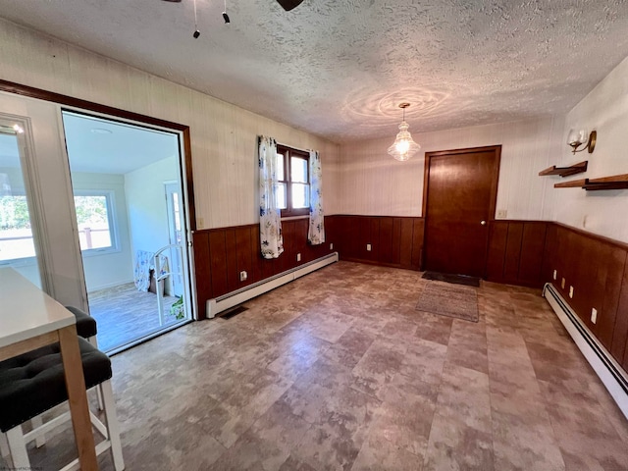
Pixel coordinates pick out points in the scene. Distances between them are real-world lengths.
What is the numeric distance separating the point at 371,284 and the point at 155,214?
4090 mm

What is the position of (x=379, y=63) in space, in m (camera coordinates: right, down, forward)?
(0.52, -1.38, 2.04)

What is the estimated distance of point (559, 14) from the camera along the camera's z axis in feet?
4.91

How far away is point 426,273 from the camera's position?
436 cm

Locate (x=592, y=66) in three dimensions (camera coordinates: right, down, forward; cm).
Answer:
(226, -138, 208)

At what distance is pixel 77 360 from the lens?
999mm

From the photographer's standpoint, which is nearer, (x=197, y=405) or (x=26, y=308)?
(x=26, y=308)

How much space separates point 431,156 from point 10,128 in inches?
184

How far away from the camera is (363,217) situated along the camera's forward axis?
4.99 metres

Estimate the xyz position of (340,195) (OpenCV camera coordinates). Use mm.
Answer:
(551, -812, 5227)

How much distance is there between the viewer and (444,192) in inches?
165

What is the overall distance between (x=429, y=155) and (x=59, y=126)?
14.5ft

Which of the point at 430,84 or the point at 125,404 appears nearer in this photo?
the point at 125,404

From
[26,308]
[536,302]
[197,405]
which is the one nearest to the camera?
[26,308]

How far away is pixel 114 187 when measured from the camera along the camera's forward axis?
17.1 feet

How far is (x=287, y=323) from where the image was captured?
8.77ft

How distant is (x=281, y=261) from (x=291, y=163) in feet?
5.15

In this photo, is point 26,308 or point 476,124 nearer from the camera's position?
point 26,308

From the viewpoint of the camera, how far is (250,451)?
1.32m

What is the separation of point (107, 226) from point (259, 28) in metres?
5.39

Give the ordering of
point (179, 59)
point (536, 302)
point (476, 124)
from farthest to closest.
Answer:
point (476, 124) > point (536, 302) > point (179, 59)

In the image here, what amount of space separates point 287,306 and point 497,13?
3030 mm

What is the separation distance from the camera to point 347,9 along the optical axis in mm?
1462
